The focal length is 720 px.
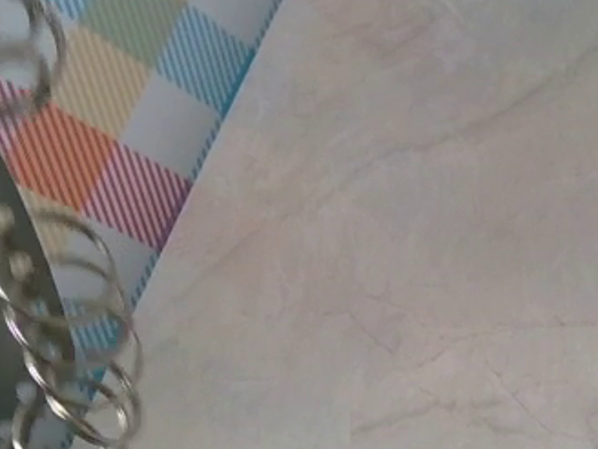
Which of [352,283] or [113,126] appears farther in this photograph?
[113,126]

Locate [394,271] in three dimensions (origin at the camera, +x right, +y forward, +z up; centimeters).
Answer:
(5.8, 43.0, -2.8)

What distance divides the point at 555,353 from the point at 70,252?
0.60m

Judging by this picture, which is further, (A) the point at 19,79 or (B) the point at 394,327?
(A) the point at 19,79

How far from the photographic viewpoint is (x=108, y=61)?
0.81m

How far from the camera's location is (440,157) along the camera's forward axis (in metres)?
0.45

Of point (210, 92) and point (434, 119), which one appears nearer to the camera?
point (434, 119)

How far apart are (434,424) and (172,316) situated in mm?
377

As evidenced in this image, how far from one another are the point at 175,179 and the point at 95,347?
0.675 feet

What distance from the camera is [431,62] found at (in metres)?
0.51

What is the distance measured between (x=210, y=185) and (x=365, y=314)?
1.144ft

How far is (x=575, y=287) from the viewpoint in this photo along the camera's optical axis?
0.31 metres

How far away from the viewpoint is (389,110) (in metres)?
0.53

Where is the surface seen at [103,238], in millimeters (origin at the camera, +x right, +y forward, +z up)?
(-208, 811, -17)

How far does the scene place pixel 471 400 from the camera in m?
0.33

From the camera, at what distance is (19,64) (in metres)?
0.77

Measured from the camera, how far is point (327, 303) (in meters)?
0.47

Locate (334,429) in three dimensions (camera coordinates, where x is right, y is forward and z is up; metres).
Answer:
(0.021, 0.406, -0.118)

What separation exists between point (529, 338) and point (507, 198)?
8.9 centimetres

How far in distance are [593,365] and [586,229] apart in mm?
70

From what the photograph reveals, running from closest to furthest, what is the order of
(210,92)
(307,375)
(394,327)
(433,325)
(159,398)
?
(433,325), (394,327), (307,375), (159,398), (210,92)

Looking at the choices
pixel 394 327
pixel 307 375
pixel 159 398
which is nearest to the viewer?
pixel 394 327

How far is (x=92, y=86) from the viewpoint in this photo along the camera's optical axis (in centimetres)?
79.9
